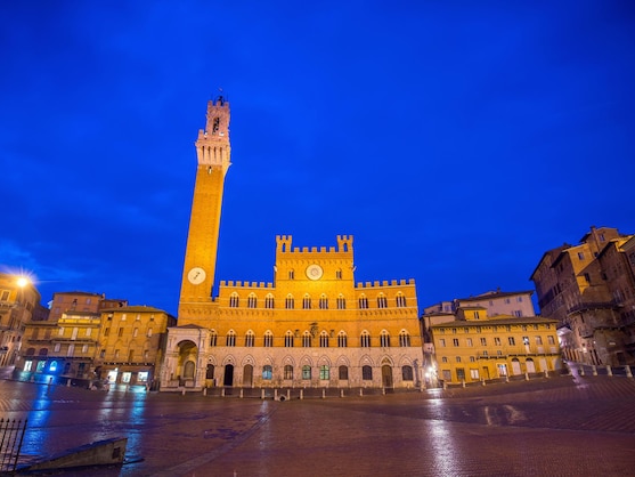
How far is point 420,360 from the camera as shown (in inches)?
1631

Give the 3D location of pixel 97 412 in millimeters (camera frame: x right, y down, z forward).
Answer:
(-11600, 9168, 17264)

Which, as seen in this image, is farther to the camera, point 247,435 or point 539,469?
point 247,435

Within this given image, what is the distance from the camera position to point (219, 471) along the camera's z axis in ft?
26.3

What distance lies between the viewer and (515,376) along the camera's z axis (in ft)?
120

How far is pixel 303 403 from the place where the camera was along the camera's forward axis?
85.3ft

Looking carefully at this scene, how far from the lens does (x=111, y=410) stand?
728 inches

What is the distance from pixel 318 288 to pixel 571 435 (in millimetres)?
35481

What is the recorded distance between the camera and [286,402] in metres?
26.9

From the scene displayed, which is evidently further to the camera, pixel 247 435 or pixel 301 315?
pixel 301 315

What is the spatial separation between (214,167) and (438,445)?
47.8 meters

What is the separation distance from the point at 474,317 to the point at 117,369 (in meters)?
47.3

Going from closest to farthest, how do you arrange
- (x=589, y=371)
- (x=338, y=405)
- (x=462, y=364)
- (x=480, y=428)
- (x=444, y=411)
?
(x=480, y=428) < (x=444, y=411) < (x=338, y=405) < (x=589, y=371) < (x=462, y=364)

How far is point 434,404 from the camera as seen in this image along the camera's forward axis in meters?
22.6

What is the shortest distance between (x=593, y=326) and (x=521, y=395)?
24412 mm

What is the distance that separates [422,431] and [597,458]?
19.0 ft

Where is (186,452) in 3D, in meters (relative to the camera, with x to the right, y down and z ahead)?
(-3.91, 6.37, 9.84)

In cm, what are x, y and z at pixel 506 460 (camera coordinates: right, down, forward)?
(485, 571, 879)

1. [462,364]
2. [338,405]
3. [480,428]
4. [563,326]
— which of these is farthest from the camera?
[563,326]

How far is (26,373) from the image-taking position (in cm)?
3431

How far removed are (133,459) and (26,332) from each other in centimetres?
5557

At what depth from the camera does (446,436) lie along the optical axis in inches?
477

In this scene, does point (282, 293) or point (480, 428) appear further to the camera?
point (282, 293)
